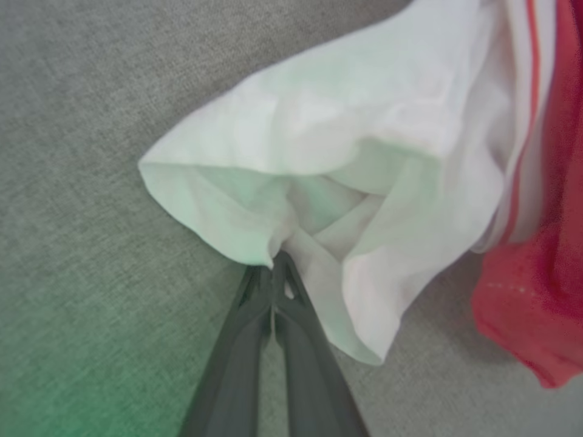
<question>Estimate depth: the spot at pixel (192, 282). A rough figure will do.</question>
<answer>8 cm</answer>
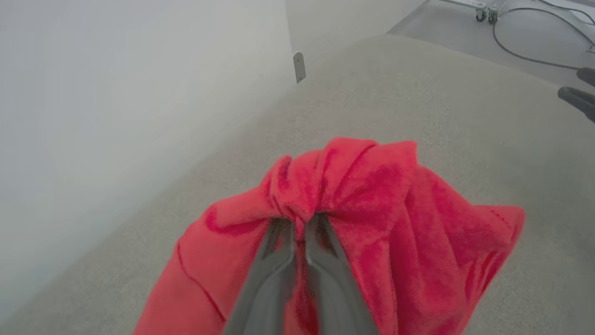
<question>Estimate depth: the spot at pixel (227, 68). A rough figure will do.</question>
<answer>52 cm</answer>
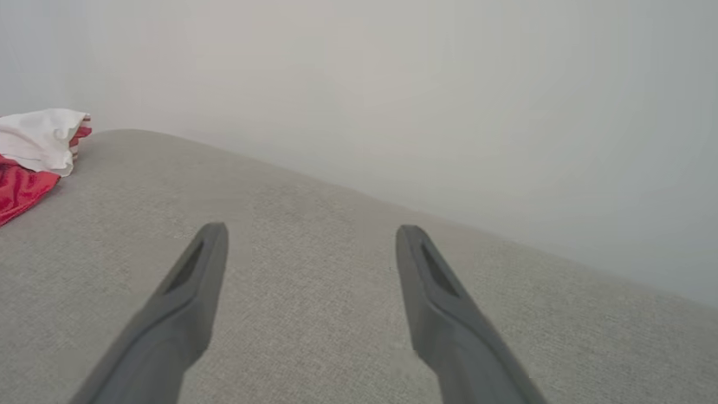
<question>Estimate depth: the spot at pixel (171, 204). A rough figure will do.</question>
<answer>43 cm</answer>
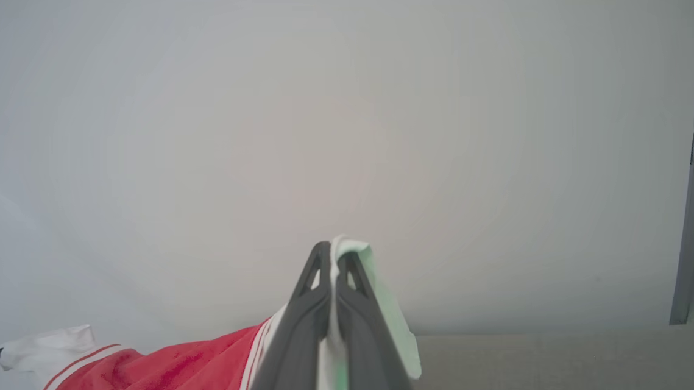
<question>Estimate depth: the spot at pixel (563, 217). A rough figure will do.</question>
<answer>45 cm</answer>
